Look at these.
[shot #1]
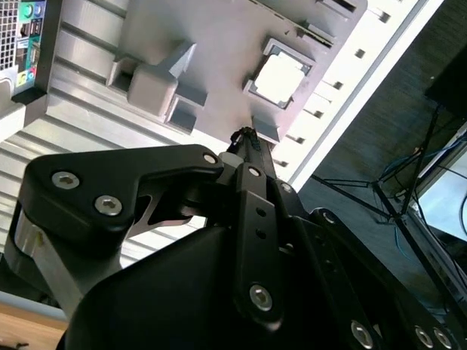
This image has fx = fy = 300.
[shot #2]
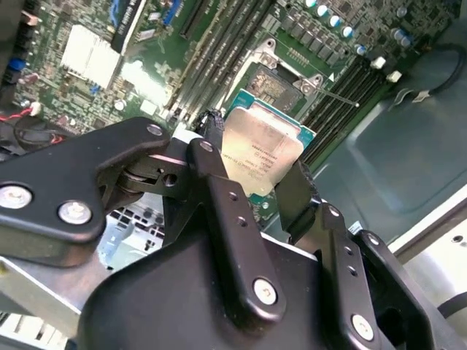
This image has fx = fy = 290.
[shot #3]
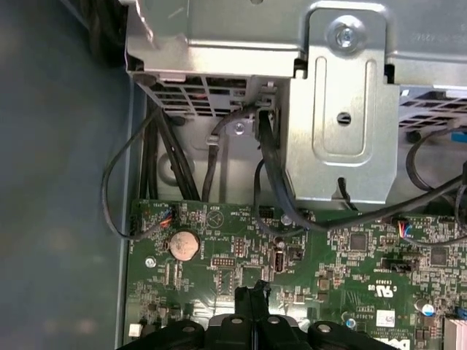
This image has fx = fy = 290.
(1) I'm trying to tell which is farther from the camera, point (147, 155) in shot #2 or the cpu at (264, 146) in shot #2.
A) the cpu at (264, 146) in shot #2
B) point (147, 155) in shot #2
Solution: A) the cpu at (264, 146) in shot #2
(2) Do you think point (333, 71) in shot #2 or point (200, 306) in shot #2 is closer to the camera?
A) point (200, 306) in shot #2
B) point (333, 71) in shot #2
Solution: A) point (200, 306) in shot #2
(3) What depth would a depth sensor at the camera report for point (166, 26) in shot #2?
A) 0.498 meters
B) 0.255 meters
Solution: B) 0.255 meters
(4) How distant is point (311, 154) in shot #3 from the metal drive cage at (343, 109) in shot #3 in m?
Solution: 0.024 meters
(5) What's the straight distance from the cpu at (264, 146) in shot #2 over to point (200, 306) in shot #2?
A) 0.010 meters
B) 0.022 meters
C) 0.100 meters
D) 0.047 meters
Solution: C) 0.100 meters
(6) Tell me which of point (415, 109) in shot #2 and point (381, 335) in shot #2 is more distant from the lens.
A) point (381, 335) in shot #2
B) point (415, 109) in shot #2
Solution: B) point (415, 109) in shot #2
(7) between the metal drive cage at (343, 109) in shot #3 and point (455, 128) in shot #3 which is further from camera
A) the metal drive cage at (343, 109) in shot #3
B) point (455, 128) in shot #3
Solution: B) point (455, 128) in shot #3
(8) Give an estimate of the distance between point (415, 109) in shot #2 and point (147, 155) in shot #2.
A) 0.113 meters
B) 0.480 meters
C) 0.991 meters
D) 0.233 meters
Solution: D) 0.233 meters
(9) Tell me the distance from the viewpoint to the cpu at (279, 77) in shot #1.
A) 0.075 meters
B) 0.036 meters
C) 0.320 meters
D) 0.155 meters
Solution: C) 0.320 meters
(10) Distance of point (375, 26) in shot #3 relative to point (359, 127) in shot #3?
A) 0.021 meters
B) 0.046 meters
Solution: B) 0.046 meters
